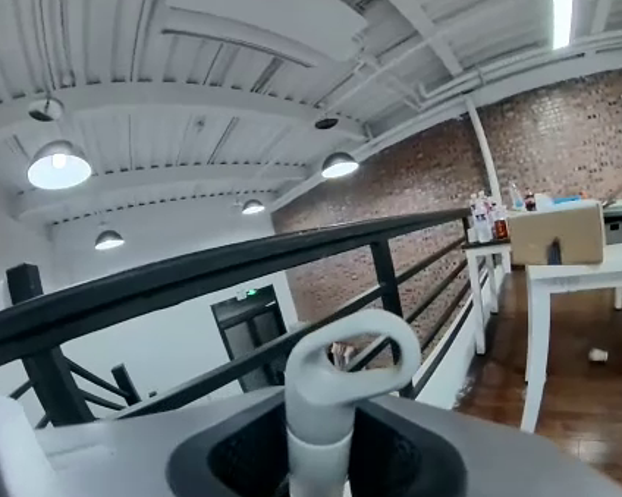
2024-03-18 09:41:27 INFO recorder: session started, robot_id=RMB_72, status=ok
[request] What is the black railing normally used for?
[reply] Keeping people from falling
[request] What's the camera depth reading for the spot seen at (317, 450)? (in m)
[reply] About 0.06 metres
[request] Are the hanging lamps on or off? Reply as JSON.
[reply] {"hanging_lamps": "on"}
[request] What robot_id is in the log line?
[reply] The robot_id in the log line is RMB_72.
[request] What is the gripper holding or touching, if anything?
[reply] It isn't clear that the gripper is holding anything, though a pale grey piece with a loop-shaped top stands right in front of the camera.
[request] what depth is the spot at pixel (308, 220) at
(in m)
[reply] About 5.63 metres
